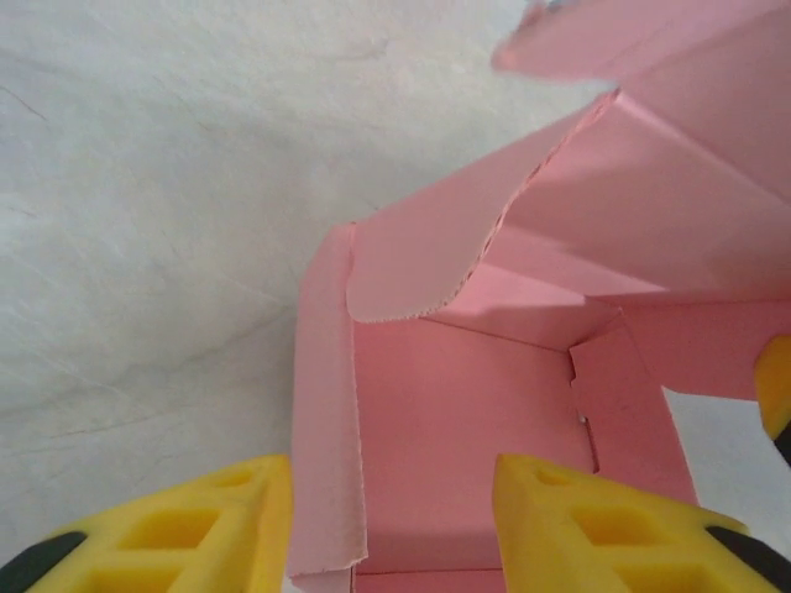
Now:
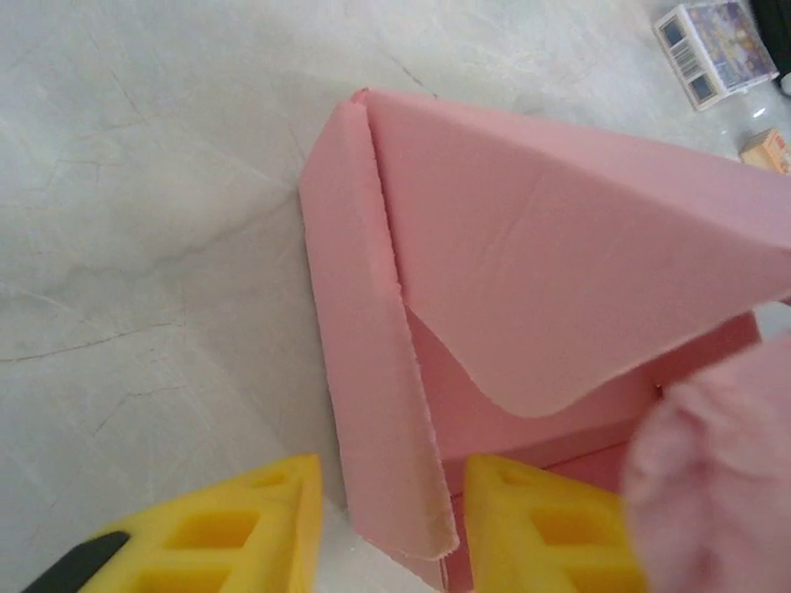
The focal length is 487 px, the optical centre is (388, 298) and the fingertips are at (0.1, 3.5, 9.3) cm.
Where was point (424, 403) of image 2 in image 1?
[358, 438]
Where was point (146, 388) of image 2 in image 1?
[175, 452]
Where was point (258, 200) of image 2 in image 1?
[261, 313]
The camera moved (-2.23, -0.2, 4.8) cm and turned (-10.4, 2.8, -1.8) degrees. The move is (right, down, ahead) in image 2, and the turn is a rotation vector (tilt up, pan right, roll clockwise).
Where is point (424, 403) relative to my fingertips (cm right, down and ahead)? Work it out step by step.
Same point in image 1: (358, 438)
Lens distortion: small
With the camera's turn undone = (358, 438) rotated by (10.4, -2.8, 1.8) degrees = (333, 345)
Parallax in x = 333 - 424 = -91 px
Pixels from centre = 333 - 388 = -55 px
Depth = (focal length * move right - pixels from centre * move ahead) / parallax = (487 * (-2.23) - (-55) * 4.8) / (-91) = (-1086.01 - (-264)) / (-91) = -822.01 / (-91) = 9.0 cm
Right of the camera = (x - centre x) * depth / focal length = (424 - 388) * 9.0 / 487 = 0.7 cm
Down from the camera = (y - centre y) * depth / focal length = (403 - 298) * 9.0 / 487 = 1.9 cm
From the fingertips = (right, down, depth) - fingertips = (0.7, 1.9, 9.0) - (0.1, 3.5, 9.3) = (0.6, -1.6, -0.3) cm
Between the fingers? maybe
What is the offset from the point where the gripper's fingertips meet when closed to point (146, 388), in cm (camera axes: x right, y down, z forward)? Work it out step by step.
Same point in image 1: (175, 452)
Lens distortion: small
With the camera's turn undone = (175, 452) rotated by (10.4, -2.8, 1.8) degrees = (152, 355)
Parallax in y = 355 - 388 = -33 px
Pixels from centre = 355 - 298 = 57 px
Depth = (focal length * move down - pixels from centre * move ahead) / parallax = (487 * (-0.2) - 57 * 4.8) / (-33) = (-97.4 - 273.6) / (-33) = -371 / (-33) = 11.2 cm
Right of the camera = (x - centre x) * depth / focal length = (146 - 388) * 11.2 / 487 = -5.6 cm
Down from the camera = (y - centre y) * depth / focal length = (388 - 298) * 11.2 / 487 = 2.1 cm
From the fingertips = (right, down, depth) - fingertips = (-5.6, 2.1, 11.2) - (0.1, 3.5, 9.3) = (-5.7, -1.4, 1.9) cm
Between the fingers? no
